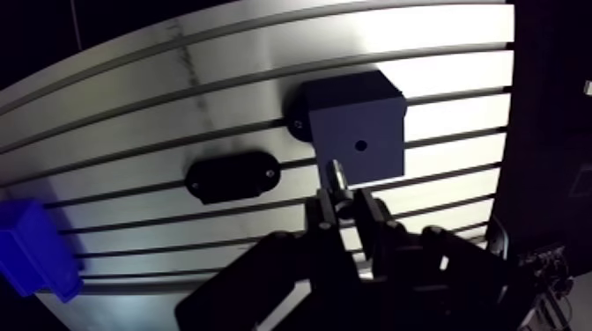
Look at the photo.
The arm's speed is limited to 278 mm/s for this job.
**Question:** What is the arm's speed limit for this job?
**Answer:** The arm's speed limit is 278 mm/s.

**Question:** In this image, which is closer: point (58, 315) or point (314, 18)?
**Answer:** Point (314, 18)

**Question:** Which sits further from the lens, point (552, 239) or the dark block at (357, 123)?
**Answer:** Point (552, 239)

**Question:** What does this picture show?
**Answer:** A wrist camera view shows a dark gripper above a slotted metal surface, with a dark block with a round hole, a flat black rounded piece and a bright blue plastic object on it.

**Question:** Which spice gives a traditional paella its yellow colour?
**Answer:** Saffron

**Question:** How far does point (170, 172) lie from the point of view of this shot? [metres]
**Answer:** 0.362 m

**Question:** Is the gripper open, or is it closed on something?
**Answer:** The gripper is closed on a small shiny metal piece.

